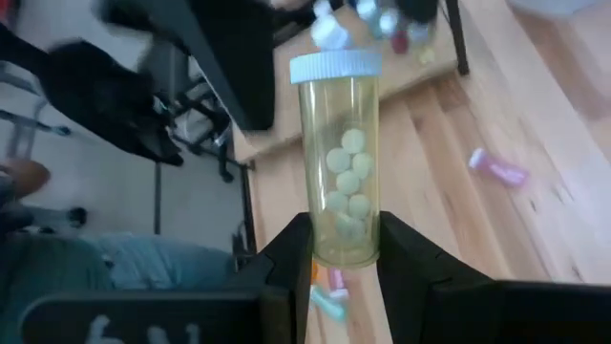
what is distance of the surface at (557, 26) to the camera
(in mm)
392 millimeters
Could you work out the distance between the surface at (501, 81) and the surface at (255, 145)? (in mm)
391 millimeters
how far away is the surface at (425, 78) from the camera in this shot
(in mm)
427 millimeters
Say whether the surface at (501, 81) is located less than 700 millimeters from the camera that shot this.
Yep
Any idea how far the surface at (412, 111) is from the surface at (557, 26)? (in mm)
202 millimeters
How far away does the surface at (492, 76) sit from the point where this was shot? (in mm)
418 millimeters
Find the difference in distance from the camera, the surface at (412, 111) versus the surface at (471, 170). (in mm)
64 millimeters
